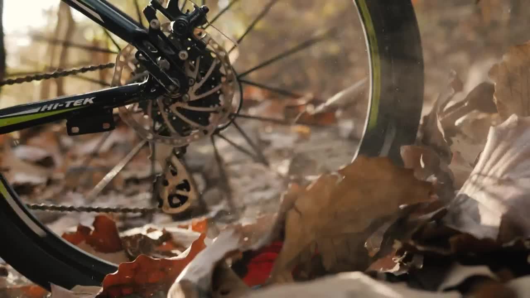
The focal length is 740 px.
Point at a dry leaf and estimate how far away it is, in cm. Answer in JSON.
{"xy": [344, 213], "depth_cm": 69.5}
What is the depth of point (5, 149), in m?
1.130
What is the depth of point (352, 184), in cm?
69.5
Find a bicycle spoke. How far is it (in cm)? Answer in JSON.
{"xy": [275, 120], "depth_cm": 98.9}
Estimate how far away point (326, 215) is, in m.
0.686
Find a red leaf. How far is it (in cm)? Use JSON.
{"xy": [98, 235], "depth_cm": 89.9}
